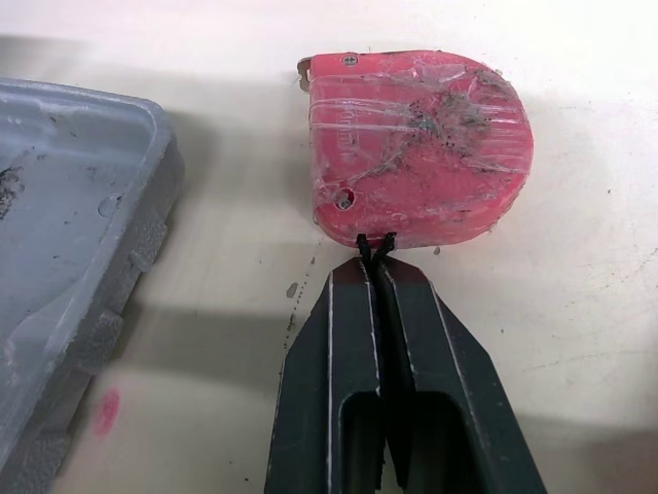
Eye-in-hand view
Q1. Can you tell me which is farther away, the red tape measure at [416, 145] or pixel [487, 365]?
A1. red tape measure at [416, 145]

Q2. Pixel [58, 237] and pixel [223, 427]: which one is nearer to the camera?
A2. pixel [223, 427]

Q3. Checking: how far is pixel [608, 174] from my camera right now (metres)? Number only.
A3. 0.113

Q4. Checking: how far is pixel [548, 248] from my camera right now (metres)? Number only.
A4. 0.104

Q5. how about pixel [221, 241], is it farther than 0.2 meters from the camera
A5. No.

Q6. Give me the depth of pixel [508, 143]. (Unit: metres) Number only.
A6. 0.098

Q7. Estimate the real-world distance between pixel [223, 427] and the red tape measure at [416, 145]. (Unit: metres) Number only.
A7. 0.080

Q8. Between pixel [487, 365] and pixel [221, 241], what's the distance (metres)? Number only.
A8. 0.075

